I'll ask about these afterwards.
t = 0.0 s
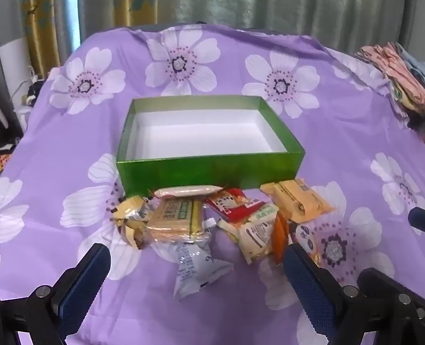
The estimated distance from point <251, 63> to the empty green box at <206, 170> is 424 mm.
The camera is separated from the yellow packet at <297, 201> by 280 mm.
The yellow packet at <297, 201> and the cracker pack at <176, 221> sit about 165 mm from each other.
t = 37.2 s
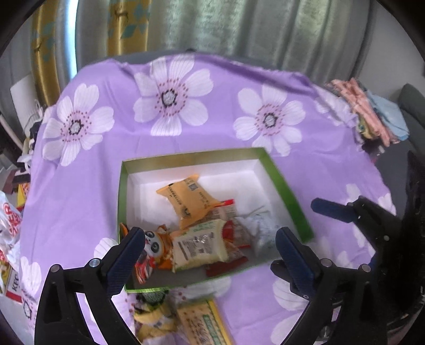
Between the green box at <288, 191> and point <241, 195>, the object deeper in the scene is point <241, 195>.
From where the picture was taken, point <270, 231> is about 226 mm away.
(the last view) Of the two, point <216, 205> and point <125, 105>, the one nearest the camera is point <216, 205>.
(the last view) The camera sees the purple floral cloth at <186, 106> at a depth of 396 mm.
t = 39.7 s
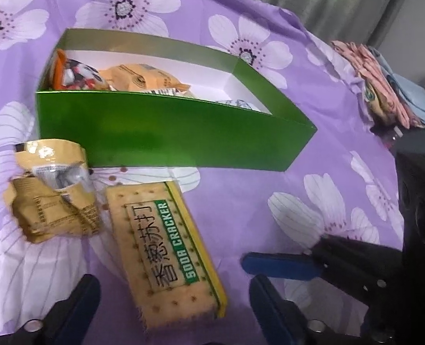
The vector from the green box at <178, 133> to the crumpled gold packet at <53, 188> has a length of 105 mm.
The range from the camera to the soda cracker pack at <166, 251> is 134 mm.
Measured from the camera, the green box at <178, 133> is 189 mm away.
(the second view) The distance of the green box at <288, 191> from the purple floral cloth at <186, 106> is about 323 mm.
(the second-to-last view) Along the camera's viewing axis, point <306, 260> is 67 mm out.
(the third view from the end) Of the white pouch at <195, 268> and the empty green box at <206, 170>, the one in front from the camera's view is the white pouch.
